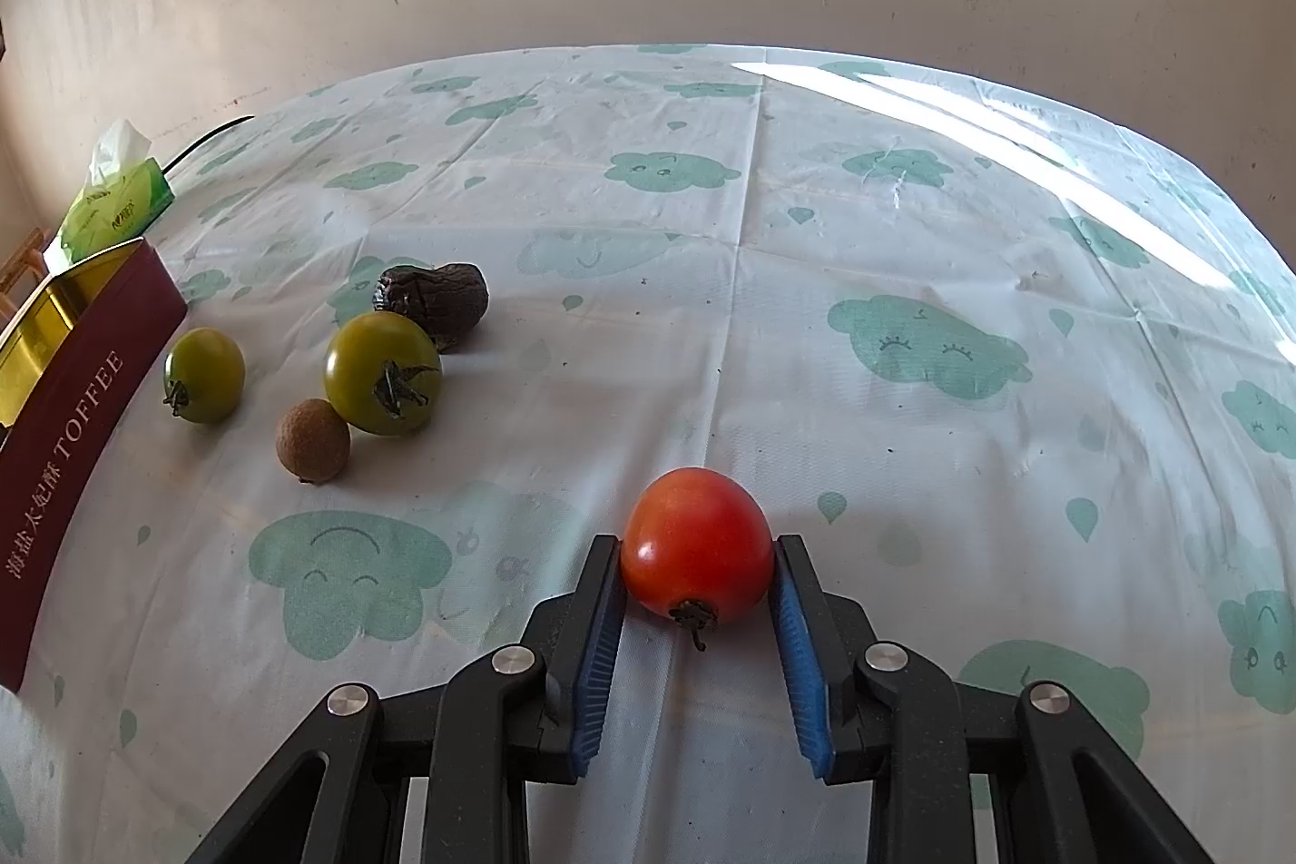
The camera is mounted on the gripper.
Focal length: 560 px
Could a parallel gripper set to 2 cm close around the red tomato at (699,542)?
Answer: No.
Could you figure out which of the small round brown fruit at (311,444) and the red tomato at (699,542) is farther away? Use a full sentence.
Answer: Comparing the red tomato at (699,542) and the small round brown fruit at (311,444), the more distant object is the small round brown fruit.
